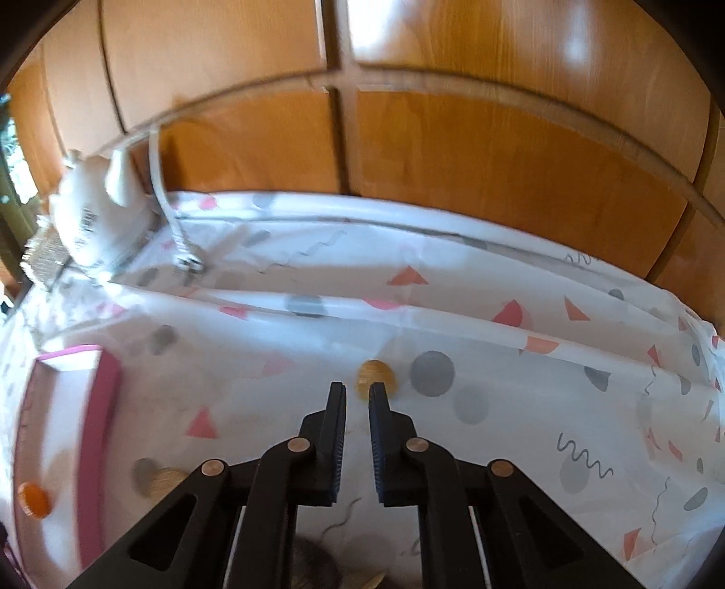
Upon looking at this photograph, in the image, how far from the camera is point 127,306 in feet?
0.693

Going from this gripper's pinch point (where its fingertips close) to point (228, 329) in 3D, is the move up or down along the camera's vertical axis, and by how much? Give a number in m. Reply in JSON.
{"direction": "up", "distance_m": 0.026}

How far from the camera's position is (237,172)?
0.286 metres

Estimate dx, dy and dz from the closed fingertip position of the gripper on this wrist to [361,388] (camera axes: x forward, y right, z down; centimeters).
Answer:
(3.7, 0.2, 0.8)

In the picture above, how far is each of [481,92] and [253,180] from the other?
0.264 m

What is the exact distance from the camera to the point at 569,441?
139 mm

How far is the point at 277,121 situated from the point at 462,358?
0.903 feet

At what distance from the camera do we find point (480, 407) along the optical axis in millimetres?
162

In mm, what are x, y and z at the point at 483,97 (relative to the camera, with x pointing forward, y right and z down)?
(157, 103, -177)

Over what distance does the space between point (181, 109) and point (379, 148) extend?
0.261 m

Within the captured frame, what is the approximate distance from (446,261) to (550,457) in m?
0.176

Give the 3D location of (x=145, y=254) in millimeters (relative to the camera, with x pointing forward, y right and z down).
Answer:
(290, -282, -81)

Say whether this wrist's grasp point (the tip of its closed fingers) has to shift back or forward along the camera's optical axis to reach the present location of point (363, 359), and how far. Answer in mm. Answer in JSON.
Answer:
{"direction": "forward", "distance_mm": 56}

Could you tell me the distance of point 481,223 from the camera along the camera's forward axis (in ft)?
0.772

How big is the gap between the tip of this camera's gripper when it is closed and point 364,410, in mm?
45

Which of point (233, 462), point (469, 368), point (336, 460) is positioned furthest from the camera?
point (469, 368)

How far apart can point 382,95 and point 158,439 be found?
1.065 feet

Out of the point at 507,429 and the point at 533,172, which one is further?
the point at 533,172

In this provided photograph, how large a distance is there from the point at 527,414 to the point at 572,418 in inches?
1.63

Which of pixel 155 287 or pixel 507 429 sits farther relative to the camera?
pixel 155 287

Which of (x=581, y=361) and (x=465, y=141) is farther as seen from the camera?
(x=465, y=141)

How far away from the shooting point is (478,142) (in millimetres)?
190

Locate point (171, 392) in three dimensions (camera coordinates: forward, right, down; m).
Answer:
(0.171, -0.139, 0.058)

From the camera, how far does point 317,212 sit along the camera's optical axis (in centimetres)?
26.8

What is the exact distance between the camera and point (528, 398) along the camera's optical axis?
160 mm

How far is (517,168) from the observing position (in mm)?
192

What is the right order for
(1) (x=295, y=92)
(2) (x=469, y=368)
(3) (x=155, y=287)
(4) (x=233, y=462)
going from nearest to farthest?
(4) (x=233, y=462) → (2) (x=469, y=368) → (1) (x=295, y=92) → (3) (x=155, y=287)
